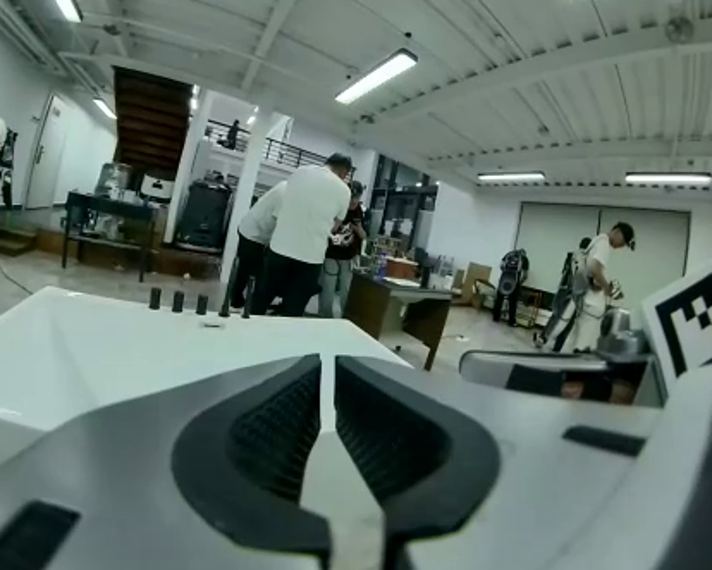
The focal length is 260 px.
Which of these two is further from the camera: the spot at pixel <88, 271>, the spot at pixel <556, 233>? Reply in plain English.
Farther: the spot at pixel <556, 233>
Need to know how much deeper the spot at pixel <220, 241> is than the spot at pixel <339, 183>. Reply in plain English.
Around 1.9 metres deeper.
What's the distance to the spot at pixel <534, 167> from the camera position? Reply in plain English.
Roughly 4.1 metres from the viewpoint.
Depth estimate for the spot at pixel <336, 85>, please. Reply in plain English.
Approximately 2.7 metres.
Tell me if the spot at pixel <362, 109> is nearer to the camera than 6.4 metres. Write 1 for yes and 0 for no.
1
How far do you reckon the spot at pixel <556, 233> is from the spot at pixel <336, 85>? Reply in plain English.
Approximately 5.5 metres.
